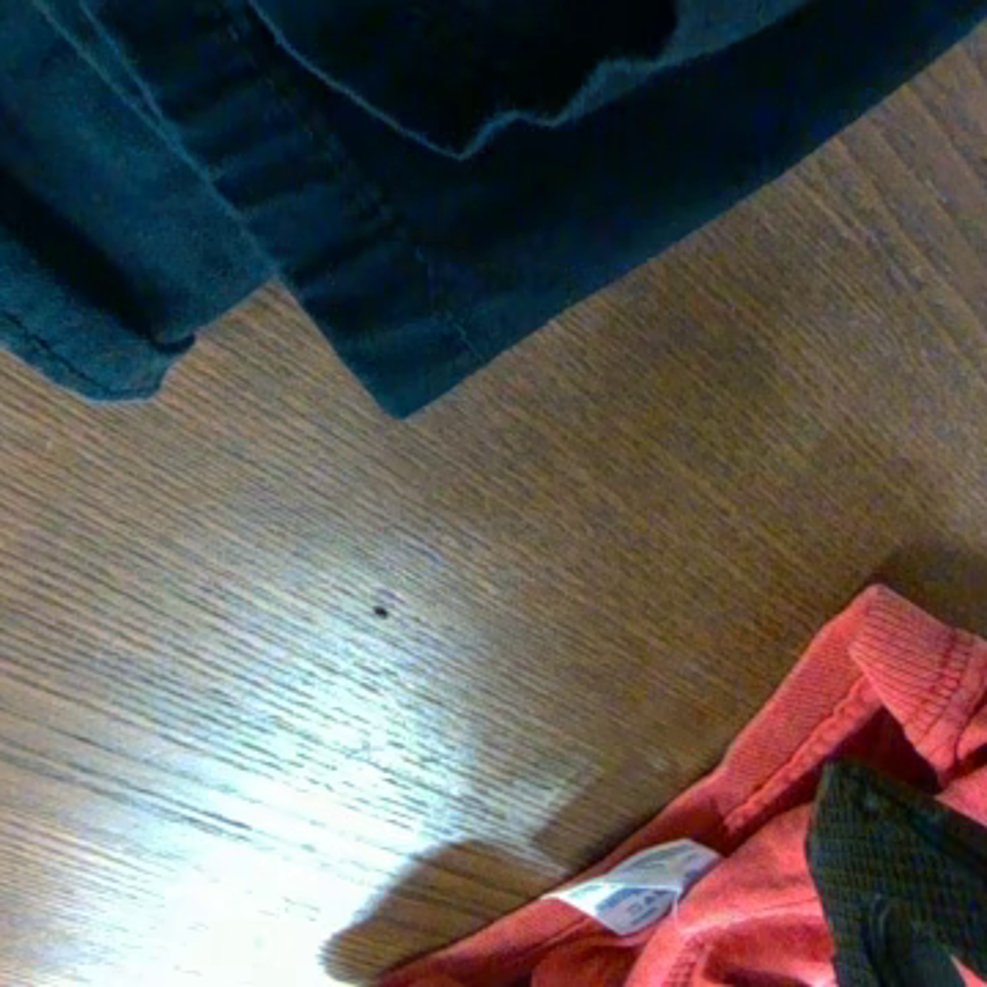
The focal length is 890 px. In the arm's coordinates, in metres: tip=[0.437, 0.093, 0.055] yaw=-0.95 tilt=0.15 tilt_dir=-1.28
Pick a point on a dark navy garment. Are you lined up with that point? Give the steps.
Dark navy garment: pixel (105, 160)
Going straight down, the gripper lands at: (327, 513)
Gap right in the picture ≈ -0.024 m
Gap up in the picture ≈ 0.061 m
Picture right, in the arm's axes = (cos(yaw), sin(yaw)) = (cos(-0.95), sin(-0.95)) = (0.582, -0.813)
Picture up, in the arm's axes = (-sin(yaw), cos(yaw)) = (0.813, 0.582)
Move = gap right · picture right + gap up · picture up = -0.024 · (0.582, -0.813) + 0.061 · (0.813, 0.582) = (0.036, 0.055) m
Goal = tip + move = (0.437, 0.093) + (0.036, 0.055) = (0.473, 0.148) m
Distance to move = √(0.036² + 0.055²) = 0.066 m
Lined up (within 0.02 m)? 0.066 ≥ 0.02, so no
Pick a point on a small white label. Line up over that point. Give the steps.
Small white label: pixel (637, 892)
Going straight down, the gripper lands at: (327, 513)
Gap right in the picture ≈ 0.068 m
Gap up in the picture ≈ -0.101 m
Picture right, in the arm's axes = (cos(yaw), sin(yaw)) = (cos(-0.95), sin(-0.95)) = (0.582, -0.813)
Picture up, in the arm's axes = (-sin(yaw), cos(yaw)) = (0.813, 0.582)
Move = gap right · picture right + gap up · picture up = 0.068 · (0.582, -0.813) + (-0.101) · (0.813, 0.582) = (-0.043, -0.114) m
Goal = tip + move = (0.437, 0.093) + (-0.043, -0.114) = (0.394, -0.021) m
Distance to move = √((-0.043)² + (-0.114)²) = 0.122 m
Lined up before the move (within 0.02 m)? 0.122 ≥ 0.02, so no
